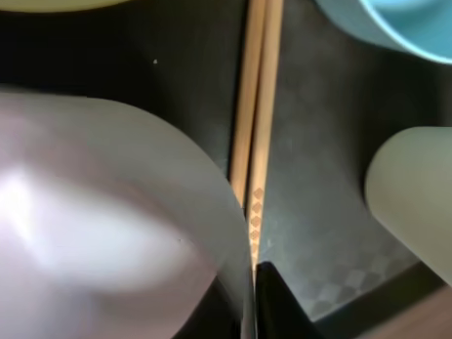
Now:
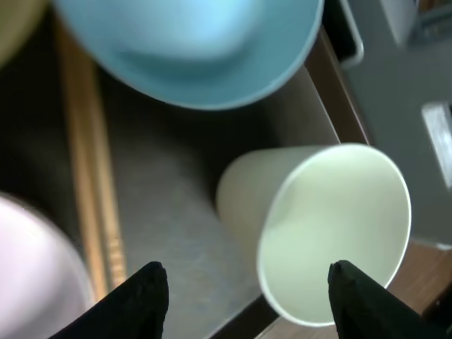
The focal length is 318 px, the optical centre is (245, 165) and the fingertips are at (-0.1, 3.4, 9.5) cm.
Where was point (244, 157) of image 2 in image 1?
[413, 135]
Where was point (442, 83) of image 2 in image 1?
out of view
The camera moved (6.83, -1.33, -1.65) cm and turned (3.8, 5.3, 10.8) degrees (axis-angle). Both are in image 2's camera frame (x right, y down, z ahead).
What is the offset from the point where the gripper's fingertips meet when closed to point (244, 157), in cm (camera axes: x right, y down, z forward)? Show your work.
Match in image 1: (413, 135)
Lens distortion: small
Without the rotation = (413, 135) rotated by (-3.8, -5.3, -10.8) degrees = (370, 130)
Disparity in x = 370 - 244 = 126 px
Pixels from centre = 370 - 245 = 125 px
Depth = (focal length * move right - pixels from centre * move ahead) / disparity = (318 * 6.83 - 125 * (-1.65)) / 126 = (2171.94 - (-206.25)) / 126 = 2378.19 / 126 = 18.9 cm
Right of the camera = (x - centre x) * depth / focal length = (244 - 245) * 18.9 / 318 = -0.1 cm
Down from the camera = (y - centre y) * depth / focal length = (157 - 165) * 18.9 / 318 = -0.5 cm
Offset = (right, down, depth) - fingertips = (-0.1, -0.5, 18.9) - (-0.1, 3.4, 9.5) = (0.0, -3.9, 9.4) cm
Would the fingertips close on that exact spot? no
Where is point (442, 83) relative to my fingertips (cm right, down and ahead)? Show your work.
Match in image 1: out of view, so can't triangulate
Depth by eye: about 15.7 cm
Right of the camera = (x - centre x) * depth / focal length = (442 - 245) * 15.7 / 318 = 9.7 cm
Down from the camera = (y - centre y) * depth / focal length = (83 - 165) * 15.7 / 318 = -4.0 cm
Offset = (right, down, depth) - fingertips = (9.7, -4.0, 15.7) - (-0.1, 3.4, 9.5) = (9.8, -7.4, 6.2) cm
Would the fingertips close on that exact spot? no
